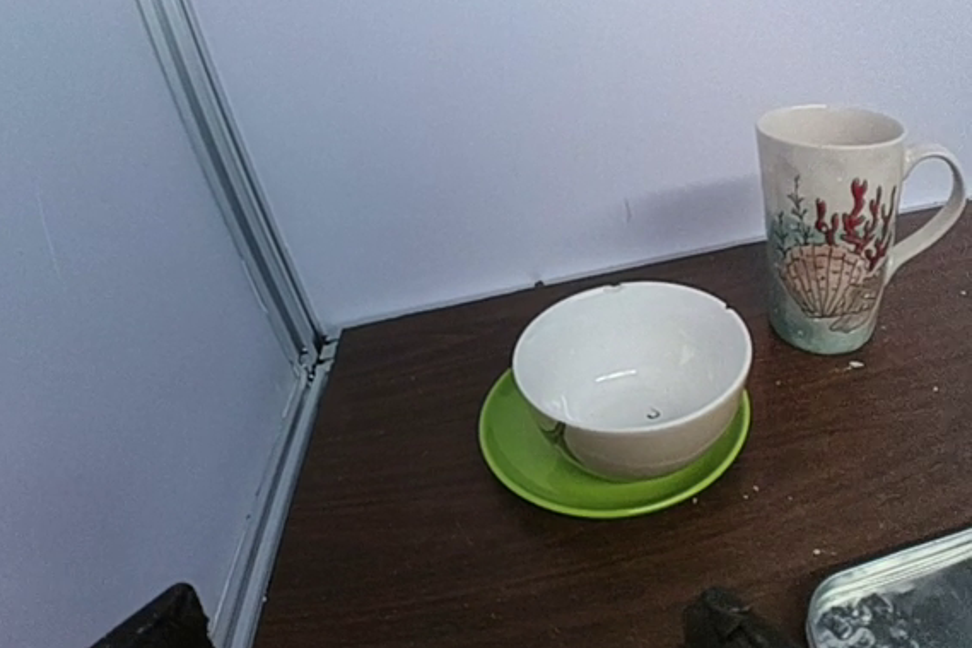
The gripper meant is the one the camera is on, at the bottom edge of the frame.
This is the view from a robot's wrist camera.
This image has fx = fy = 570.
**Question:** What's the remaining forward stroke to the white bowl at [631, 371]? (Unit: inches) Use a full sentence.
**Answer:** The forward offset of the white bowl at [631, 371] from the gripper's fingertips along the approach axis is 8.4 in.

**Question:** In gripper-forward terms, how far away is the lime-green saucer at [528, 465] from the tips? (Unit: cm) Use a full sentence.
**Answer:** Along the tool axis, the lime-green saucer at [528, 465] sits beyond the tool tip by 17.5 cm.

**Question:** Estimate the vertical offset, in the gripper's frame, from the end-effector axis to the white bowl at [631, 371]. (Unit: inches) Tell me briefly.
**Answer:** It's 2.6 in down.

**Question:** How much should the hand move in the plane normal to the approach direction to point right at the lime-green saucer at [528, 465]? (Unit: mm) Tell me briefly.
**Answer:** It's 44 mm right and 100 mm down.

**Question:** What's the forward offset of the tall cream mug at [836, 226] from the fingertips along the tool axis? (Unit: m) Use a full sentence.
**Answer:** The axial distance from the jaws to the tall cream mug at [836, 226] is 0.196 m.

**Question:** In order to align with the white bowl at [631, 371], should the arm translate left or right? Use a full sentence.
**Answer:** To grasp the white bowl at [631, 371], the jaws have to slide right.

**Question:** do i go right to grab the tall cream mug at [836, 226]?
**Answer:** Yes

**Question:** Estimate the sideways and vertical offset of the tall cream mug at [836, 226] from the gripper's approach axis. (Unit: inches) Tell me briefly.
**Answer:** You'd move 8.3 in right and 1.2 in up.

